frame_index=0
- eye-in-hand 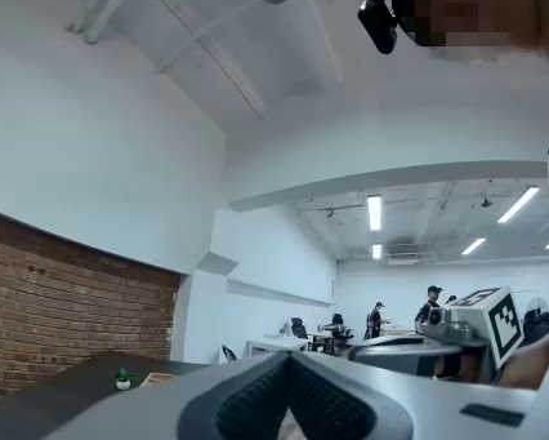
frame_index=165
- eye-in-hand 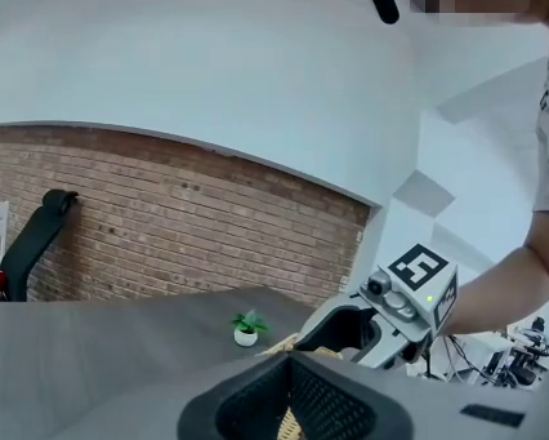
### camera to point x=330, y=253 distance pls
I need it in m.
1.15 metres

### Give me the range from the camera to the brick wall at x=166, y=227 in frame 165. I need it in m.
1.01 metres

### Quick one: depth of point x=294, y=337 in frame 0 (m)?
2.51 metres

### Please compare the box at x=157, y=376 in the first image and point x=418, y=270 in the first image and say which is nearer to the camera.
the box at x=157, y=376 in the first image

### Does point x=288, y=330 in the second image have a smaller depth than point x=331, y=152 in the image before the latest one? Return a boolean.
true

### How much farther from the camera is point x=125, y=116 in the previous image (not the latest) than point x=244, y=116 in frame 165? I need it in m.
0.25 metres

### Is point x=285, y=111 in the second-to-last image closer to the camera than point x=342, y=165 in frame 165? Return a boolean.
false

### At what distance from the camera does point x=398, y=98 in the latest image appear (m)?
1.10 metres

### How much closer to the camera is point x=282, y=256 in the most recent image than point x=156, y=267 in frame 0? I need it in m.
0.29 metres

